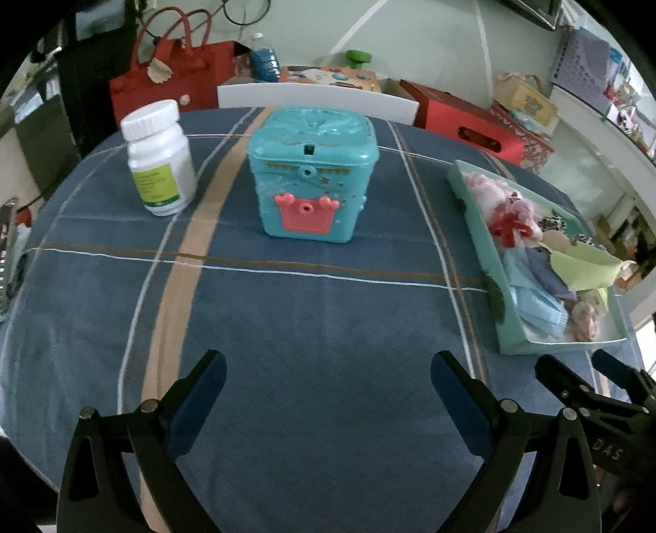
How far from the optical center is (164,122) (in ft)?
0.44

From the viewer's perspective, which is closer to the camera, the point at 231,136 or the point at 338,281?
the point at 338,281

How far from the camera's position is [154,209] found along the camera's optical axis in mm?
184

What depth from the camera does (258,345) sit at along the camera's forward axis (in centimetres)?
14.4

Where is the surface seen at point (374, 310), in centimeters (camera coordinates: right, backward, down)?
(3.2, -16.6, 1.9)

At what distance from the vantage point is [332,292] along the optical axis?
17.0cm

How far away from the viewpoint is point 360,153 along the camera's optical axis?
12.9cm

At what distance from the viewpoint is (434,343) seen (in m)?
0.16

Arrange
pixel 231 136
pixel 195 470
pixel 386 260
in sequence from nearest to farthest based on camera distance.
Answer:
pixel 195 470, pixel 386 260, pixel 231 136

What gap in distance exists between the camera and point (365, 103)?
15.56 inches

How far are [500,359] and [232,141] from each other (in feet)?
1.21

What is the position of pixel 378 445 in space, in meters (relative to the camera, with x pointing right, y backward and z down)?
(0.029, -0.119, 0.092)

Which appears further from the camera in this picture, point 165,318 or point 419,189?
point 419,189

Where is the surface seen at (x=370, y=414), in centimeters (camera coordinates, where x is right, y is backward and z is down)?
(2.5, -12.9, 7.5)

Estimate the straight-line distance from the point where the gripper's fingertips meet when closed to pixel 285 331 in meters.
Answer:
0.03

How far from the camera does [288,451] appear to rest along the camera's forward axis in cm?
11.3

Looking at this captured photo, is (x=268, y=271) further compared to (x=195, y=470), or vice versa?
(x=268, y=271)

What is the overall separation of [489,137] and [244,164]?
23.71 inches

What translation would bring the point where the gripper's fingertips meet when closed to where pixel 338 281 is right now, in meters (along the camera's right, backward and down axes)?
(0.009, -0.045, -0.035)

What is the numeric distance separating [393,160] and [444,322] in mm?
214

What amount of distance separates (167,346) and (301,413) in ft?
0.30

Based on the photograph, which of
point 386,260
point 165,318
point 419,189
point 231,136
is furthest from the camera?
point 231,136

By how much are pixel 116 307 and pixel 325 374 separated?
0.527ft

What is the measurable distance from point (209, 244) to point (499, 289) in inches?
9.10

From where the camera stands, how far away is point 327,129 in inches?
5.28

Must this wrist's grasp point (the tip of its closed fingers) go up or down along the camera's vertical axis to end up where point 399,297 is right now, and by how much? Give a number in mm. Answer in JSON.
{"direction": "up", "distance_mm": 24}

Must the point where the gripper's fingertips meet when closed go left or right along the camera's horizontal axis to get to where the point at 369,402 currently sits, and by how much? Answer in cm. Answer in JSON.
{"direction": "right", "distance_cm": 2.5}
